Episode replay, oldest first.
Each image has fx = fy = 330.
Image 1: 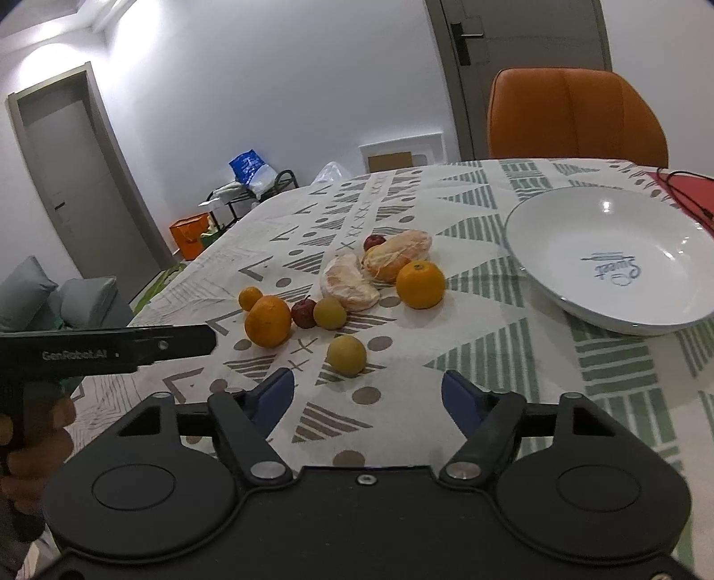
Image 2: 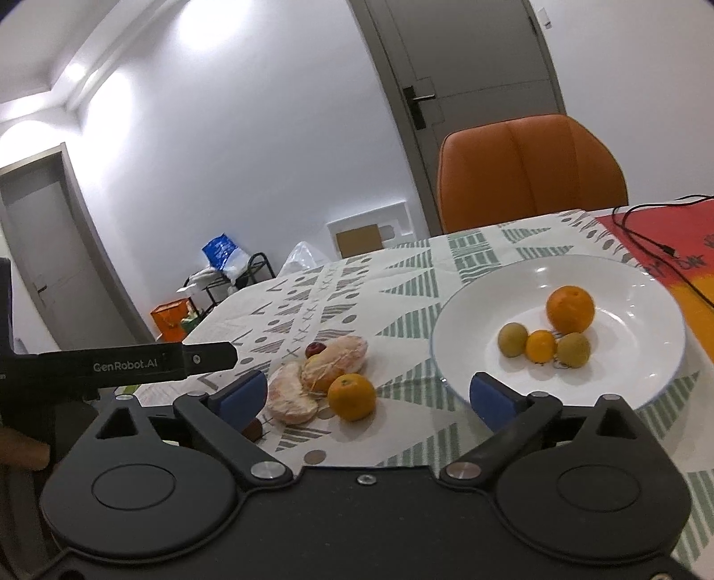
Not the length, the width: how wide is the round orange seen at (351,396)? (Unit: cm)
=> Best guess: 4.0 cm.
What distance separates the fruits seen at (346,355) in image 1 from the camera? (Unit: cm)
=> It's about 22.1 cm away.
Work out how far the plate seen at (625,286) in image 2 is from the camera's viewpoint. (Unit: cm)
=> Its depth is about 22.8 cm.
